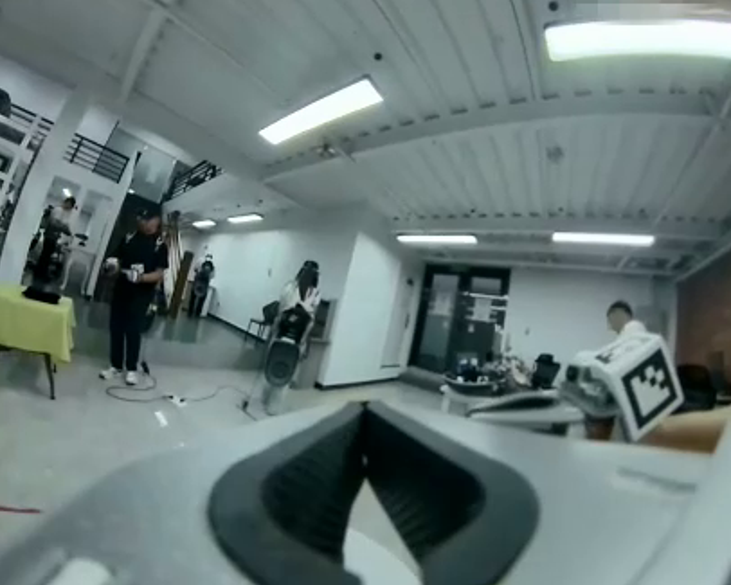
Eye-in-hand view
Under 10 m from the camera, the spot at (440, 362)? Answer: yes
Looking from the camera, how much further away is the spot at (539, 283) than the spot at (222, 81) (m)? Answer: About 2.63 m.
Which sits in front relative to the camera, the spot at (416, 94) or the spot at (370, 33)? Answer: I'd say the spot at (370, 33).
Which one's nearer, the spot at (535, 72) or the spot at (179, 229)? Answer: Pretty sure it's the spot at (535, 72).
